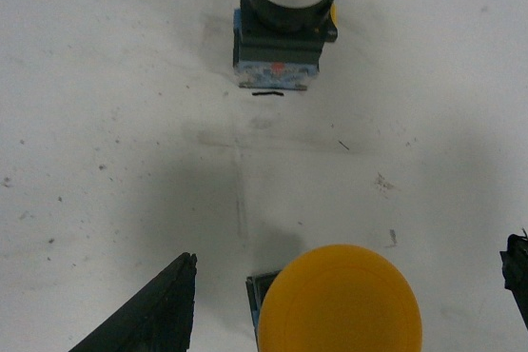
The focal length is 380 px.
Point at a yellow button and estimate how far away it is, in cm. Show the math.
Position in the image: (340, 320)
Endpoints: (259, 318), (420, 318)
Span in pixels = 420 − 259 = 161 px
Real span ≈ 3.9 cm
Depth = focal length × real span / span in pixels = 380 × 3.9 / 161 = 9.2 cm
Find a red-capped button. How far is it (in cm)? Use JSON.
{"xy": [289, 4], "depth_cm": 12.6}
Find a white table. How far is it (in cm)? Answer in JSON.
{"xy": [476, 79], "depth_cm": 20.6}
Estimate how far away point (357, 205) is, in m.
0.176
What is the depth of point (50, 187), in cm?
15.5
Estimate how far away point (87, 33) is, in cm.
17.3
